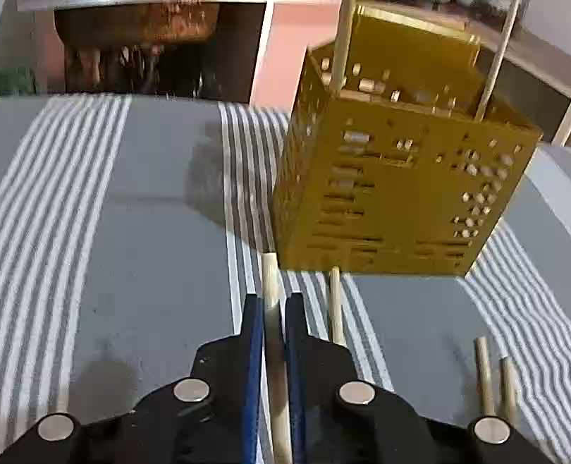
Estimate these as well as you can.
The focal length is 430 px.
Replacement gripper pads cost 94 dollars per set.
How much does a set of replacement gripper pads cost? 94 dollars
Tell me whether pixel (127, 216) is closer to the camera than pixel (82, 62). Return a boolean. True
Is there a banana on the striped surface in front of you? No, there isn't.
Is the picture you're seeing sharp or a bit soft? A bit soft
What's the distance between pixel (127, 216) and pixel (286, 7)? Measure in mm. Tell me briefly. About 969 mm apart.
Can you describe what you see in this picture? Your dark gripper is around a pale wooden stick, with a yellow perforated holder and more sticks on a grey and white striped surface.
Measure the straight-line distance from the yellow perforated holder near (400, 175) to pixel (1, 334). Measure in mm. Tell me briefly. approx 249 mm
